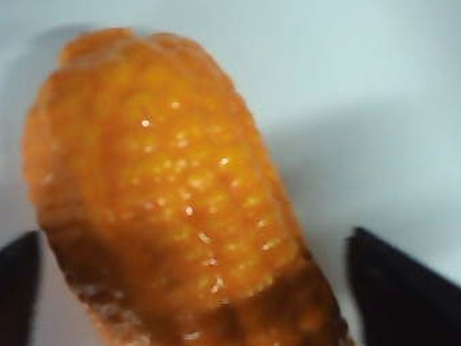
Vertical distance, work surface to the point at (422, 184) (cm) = 0.0
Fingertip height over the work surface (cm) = 3.0
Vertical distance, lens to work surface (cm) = 16.3
